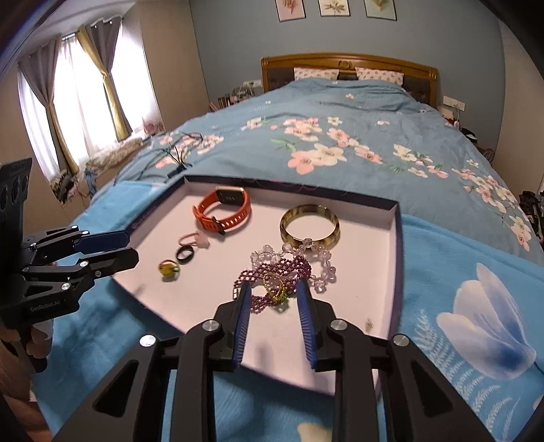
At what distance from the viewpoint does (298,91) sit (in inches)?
53.08

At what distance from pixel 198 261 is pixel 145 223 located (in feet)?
0.369

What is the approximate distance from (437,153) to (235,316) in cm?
84.3

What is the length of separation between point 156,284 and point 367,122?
0.933m

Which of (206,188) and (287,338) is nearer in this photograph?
(287,338)

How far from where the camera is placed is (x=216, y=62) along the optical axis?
1.889m

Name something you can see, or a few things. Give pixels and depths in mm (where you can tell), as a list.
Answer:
- purple bead bracelet (272, 272)
- clear bead bracelet (316, 258)
- tray (374, 272): 169 mm

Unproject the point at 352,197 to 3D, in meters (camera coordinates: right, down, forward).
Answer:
(0.083, -0.040, 0.208)

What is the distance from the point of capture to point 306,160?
44.4 cm

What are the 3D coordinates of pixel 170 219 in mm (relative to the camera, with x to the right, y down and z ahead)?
(-142, -23, 266)

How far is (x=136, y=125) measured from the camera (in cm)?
191.1

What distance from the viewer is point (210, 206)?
26.8 centimetres

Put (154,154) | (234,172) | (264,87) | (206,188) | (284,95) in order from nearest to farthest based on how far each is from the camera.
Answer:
(206,188), (234,172), (154,154), (284,95), (264,87)

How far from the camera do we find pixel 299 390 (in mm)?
112

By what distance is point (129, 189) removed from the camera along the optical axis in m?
0.371

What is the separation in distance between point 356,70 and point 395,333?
6.806 feet

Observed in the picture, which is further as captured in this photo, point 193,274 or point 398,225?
point 193,274

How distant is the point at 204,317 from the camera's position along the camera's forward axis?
0.160 meters
